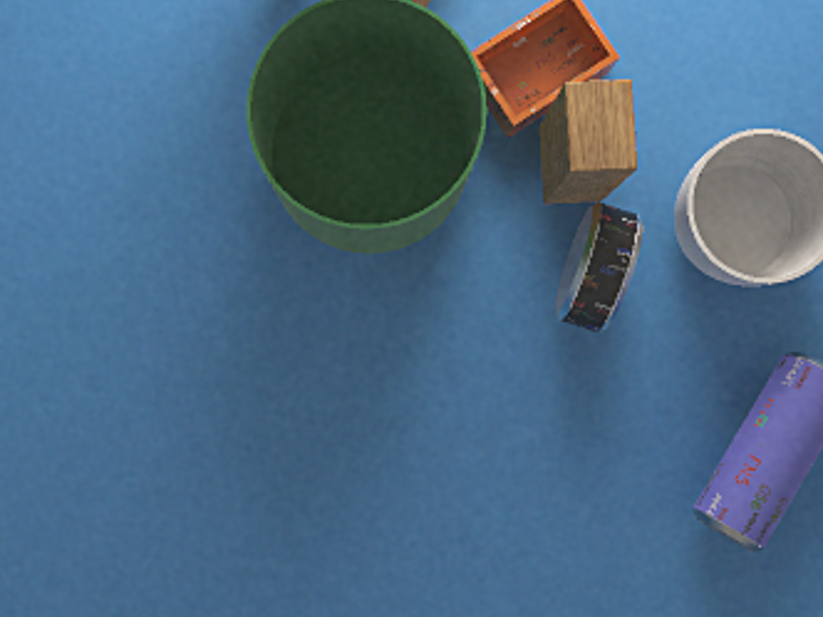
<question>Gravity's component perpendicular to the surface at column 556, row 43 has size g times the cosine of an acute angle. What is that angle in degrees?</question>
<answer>0</answer>
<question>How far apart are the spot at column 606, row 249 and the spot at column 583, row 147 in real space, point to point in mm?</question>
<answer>72</answer>
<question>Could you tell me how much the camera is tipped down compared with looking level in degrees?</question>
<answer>85</answer>
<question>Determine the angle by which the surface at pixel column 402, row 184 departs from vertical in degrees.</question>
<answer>90</answer>
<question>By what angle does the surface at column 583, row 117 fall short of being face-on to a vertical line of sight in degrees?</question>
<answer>0</answer>
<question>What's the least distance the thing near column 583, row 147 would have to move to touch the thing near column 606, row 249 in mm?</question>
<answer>8</answer>
